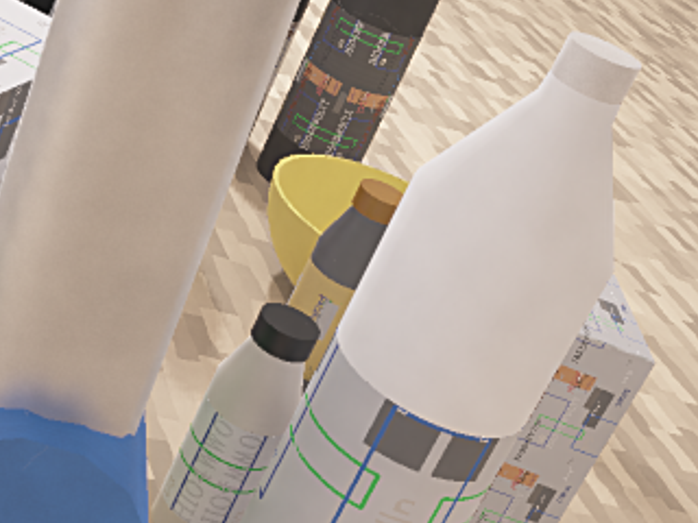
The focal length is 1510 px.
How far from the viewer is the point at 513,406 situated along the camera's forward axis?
0.627 m

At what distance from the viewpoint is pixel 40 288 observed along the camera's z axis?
424 millimetres

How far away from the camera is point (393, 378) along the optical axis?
24.37 inches

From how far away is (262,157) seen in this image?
1196 millimetres

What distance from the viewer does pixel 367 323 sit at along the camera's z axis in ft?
2.059

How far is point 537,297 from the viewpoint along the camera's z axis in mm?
598

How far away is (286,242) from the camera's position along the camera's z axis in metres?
0.990

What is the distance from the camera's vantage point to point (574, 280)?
0.599 m
